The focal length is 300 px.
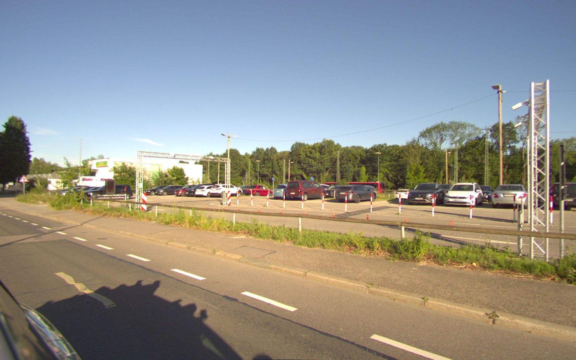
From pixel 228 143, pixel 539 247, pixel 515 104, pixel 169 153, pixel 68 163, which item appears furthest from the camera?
pixel 228 143

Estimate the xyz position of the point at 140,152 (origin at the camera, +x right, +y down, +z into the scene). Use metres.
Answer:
(-8.40, -1.53, 17.59)

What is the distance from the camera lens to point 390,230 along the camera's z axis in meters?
9.78

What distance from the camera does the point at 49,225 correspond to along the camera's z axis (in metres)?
13.1

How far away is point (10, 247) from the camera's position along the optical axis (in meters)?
7.85

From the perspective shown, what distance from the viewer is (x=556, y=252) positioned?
6765mm

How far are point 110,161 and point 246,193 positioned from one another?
1879 inches

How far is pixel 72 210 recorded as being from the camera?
68.3 feet

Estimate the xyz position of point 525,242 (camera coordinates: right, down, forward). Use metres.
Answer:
(6.26, 1.60, 7.75)

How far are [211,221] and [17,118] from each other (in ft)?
221

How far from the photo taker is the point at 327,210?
57.5ft

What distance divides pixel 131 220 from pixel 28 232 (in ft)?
14.1

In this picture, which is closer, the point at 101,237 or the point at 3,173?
the point at 101,237

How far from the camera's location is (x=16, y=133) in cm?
5710

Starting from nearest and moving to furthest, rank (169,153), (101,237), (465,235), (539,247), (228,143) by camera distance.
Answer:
(539,247), (465,235), (101,237), (169,153), (228,143)

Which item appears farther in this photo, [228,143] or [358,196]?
[228,143]

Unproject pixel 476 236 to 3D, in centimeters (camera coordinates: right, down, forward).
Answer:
(545, 159, 846)

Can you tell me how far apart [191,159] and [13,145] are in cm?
5808

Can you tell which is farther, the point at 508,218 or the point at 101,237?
the point at 508,218

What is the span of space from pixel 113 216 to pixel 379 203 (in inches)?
723

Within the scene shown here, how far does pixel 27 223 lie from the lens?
1381 cm

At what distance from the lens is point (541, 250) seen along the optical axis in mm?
6872

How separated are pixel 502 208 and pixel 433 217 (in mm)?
7287
